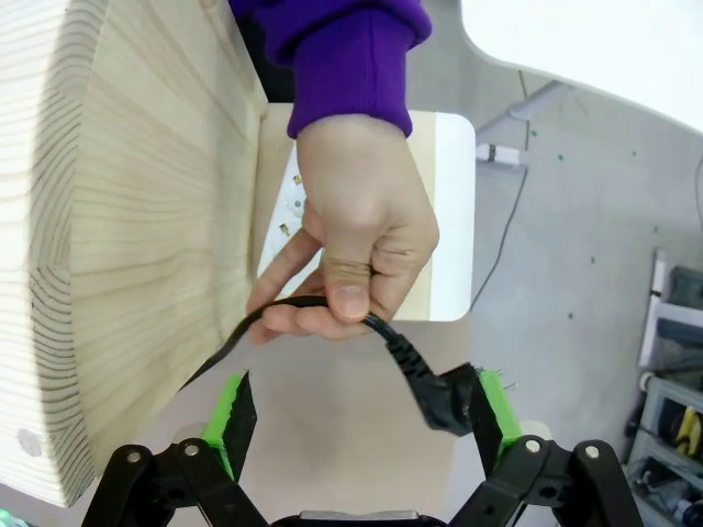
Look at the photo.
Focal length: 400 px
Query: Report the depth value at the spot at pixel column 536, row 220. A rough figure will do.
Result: 135 cm
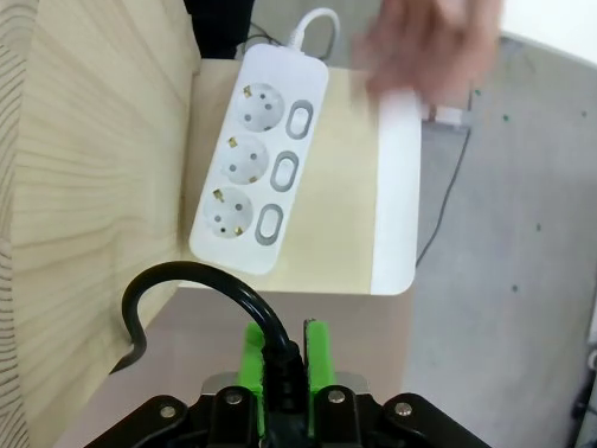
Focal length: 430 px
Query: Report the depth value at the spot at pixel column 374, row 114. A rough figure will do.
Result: 37 cm
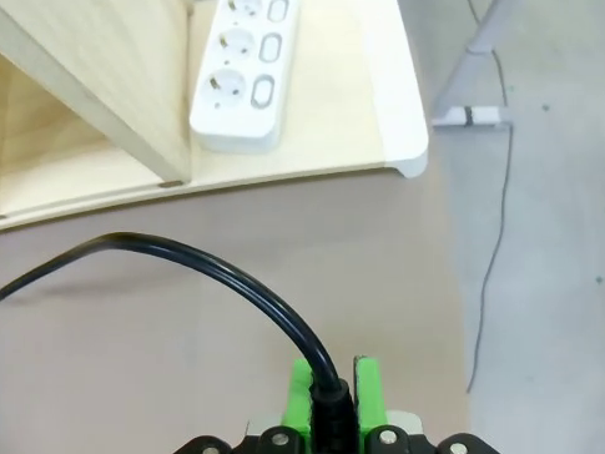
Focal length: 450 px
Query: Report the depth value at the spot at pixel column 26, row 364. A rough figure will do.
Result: 41 cm
